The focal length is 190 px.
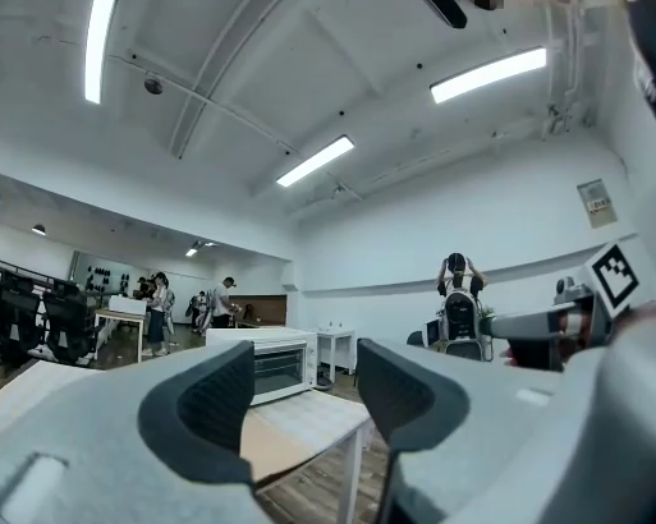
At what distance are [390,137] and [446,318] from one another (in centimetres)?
237.6

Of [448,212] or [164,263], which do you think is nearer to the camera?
[448,212]

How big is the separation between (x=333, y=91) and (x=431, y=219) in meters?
2.147

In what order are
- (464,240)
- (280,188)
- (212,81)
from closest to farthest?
(212,81), (464,240), (280,188)

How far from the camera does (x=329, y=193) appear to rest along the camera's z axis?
11.244ft

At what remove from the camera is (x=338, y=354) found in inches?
130.75

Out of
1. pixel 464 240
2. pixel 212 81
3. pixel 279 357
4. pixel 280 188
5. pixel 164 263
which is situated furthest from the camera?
pixel 164 263

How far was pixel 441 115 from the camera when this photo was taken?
1.917 m

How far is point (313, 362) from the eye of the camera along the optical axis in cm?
84.4

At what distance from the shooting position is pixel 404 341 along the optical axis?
2665mm

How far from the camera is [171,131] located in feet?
6.653

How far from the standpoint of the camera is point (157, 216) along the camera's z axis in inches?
86.77

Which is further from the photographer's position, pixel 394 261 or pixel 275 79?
pixel 394 261

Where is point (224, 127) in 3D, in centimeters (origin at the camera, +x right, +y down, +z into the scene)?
(-143.1, -190.0, 210.9)

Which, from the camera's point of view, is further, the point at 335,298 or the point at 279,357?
the point at 335,298

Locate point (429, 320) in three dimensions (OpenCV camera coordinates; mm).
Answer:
(1401, 813, 2507)

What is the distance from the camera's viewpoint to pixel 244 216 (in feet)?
11.212

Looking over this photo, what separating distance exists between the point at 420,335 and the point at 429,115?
2.869 meters

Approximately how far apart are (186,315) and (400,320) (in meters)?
5.729

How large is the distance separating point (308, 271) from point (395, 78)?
3.532 metres

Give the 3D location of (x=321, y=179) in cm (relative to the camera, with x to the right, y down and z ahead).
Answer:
(-10.0, -148.2, 327.2)

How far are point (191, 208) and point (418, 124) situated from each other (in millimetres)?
3634

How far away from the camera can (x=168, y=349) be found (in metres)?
3.148
